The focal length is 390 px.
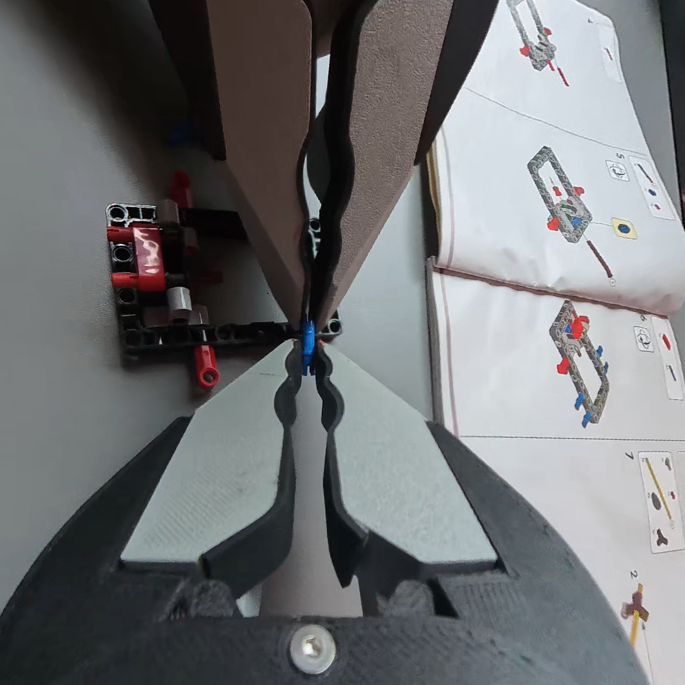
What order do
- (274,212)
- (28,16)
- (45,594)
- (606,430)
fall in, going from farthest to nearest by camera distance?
(606,430)
(28,16)
(274,212)
(45,594)

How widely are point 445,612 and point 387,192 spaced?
4.48 inches

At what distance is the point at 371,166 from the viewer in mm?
124

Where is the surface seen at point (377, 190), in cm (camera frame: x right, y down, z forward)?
(1.0, -4.6, 12.8)

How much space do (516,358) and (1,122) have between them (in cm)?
24.6

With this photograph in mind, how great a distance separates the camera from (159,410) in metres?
0.14

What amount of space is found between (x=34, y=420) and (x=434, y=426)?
12.7 cm

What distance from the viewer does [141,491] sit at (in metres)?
0.07

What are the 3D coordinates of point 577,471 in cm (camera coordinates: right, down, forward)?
(12.3, 7.0, 20.9)

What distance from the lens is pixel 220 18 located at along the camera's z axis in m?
0.10

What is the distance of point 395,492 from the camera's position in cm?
7.5

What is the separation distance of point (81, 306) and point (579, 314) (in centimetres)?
25.8

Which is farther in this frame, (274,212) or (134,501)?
(274,212)

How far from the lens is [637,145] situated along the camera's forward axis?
318 mm

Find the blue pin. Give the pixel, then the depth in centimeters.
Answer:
(307, 346), 13.7 centimeters

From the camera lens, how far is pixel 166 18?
94 millimetres

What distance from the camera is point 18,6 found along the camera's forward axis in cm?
15.9

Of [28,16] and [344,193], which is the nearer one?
[344,193]
